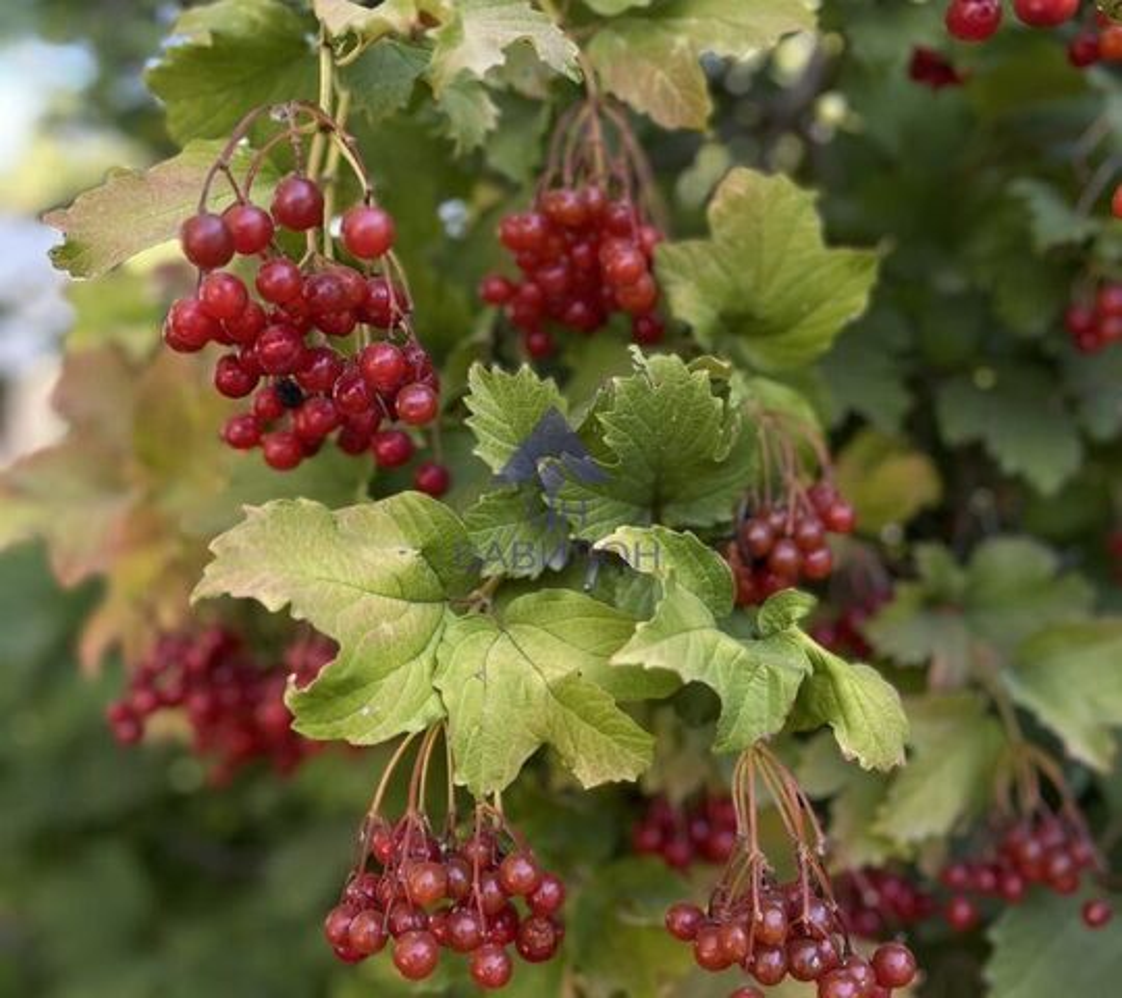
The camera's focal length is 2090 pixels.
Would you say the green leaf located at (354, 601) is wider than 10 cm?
no
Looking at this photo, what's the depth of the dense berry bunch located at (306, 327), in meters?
0.375 m
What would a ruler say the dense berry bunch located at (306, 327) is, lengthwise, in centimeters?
7.1 cm
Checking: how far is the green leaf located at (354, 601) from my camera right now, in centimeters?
36.3 cm
